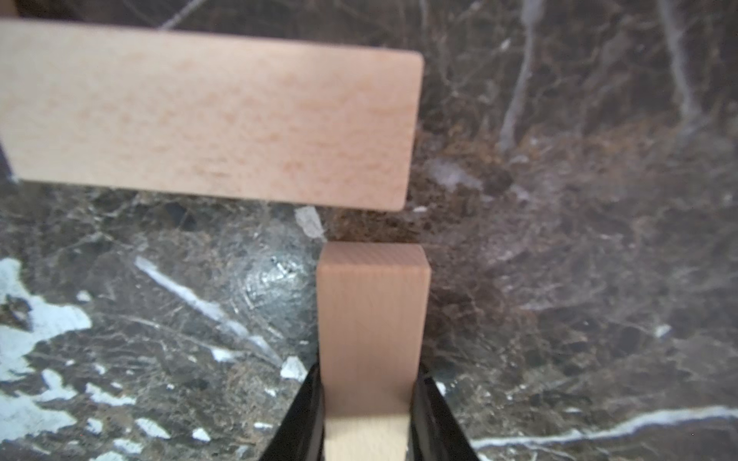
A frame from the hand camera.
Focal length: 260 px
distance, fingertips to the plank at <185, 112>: 93 mm
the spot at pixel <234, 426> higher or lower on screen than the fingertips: lower
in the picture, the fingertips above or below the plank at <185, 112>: below
